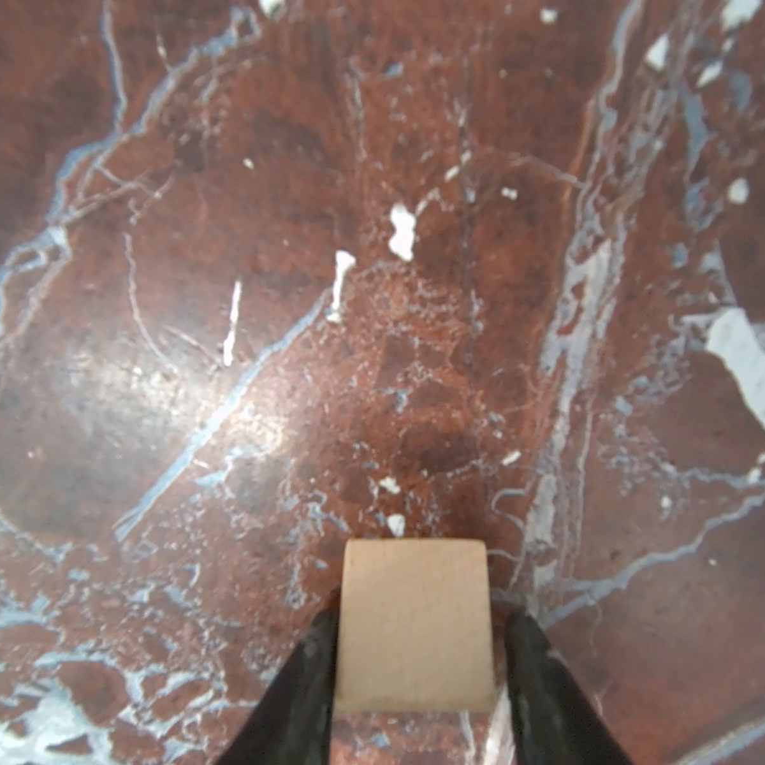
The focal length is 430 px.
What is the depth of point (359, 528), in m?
0.092
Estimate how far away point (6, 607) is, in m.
0.094
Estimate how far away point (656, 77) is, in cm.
7.5
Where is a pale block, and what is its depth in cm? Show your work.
Position in the image: (414, 662)
Edges: (340, 625), (490, 625)
Span in pixels = 490 - 340 = 150 px
Real span: about 2.9 cm
Distance = focal length * real span / span in pixels = 430 * 2.9 / 150 = 8.3 cm
